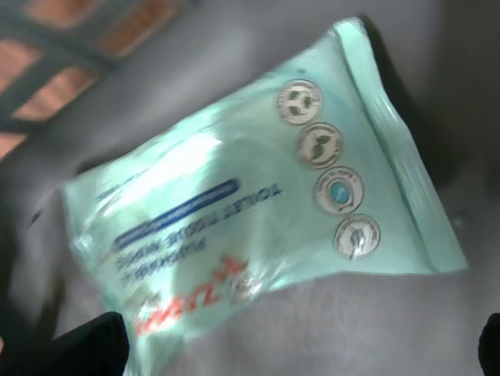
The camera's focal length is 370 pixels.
[request] aim check on the pale green pouch, tolerance 5 centimetres
[reply] Yes
[request] Tell me how much farther the gripper must advance to line up with the pale green pouch. Write numbers in words.
[reply] Four centimetres
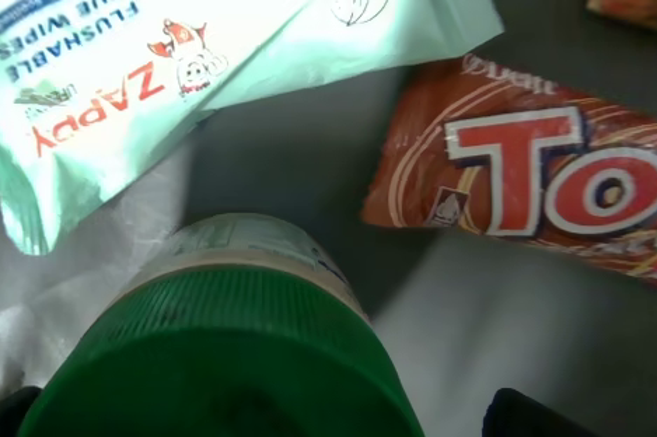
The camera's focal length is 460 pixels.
[request] Tell me how much farther the gripper must advance to line up with the pale green pouch. Write numbers in words.
[reply] Three centimetres
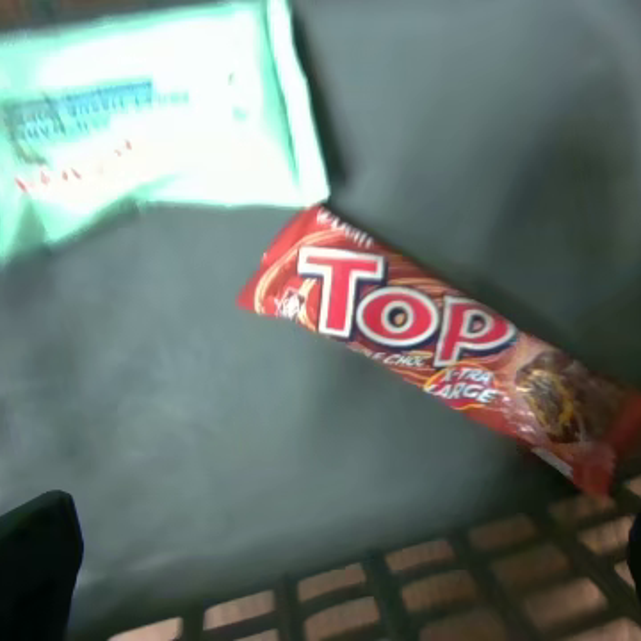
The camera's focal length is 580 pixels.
[request] Tell me how much farther the gripper must advance to line up with the pale green pouch. Write numbers in words.
[reply] Fourteen centimetres
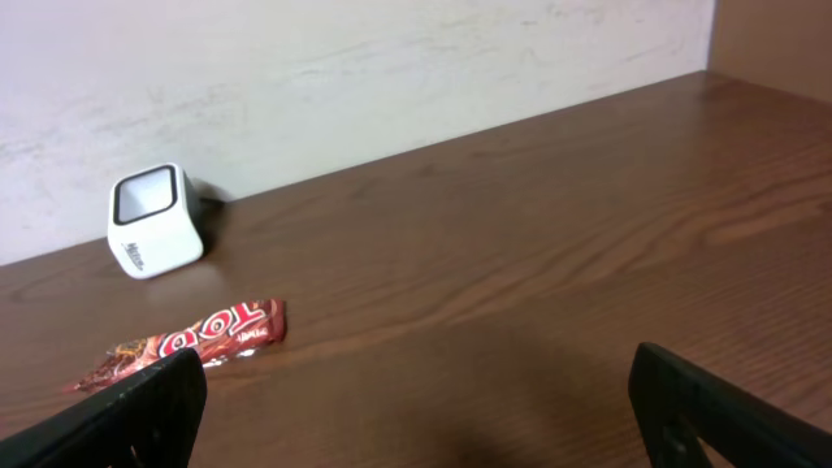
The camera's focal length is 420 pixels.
[request] Tell me how much farther the gripper must advance to line up with the red wrapper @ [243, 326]. Write numbers in words.
[reply] Twenty centimetres
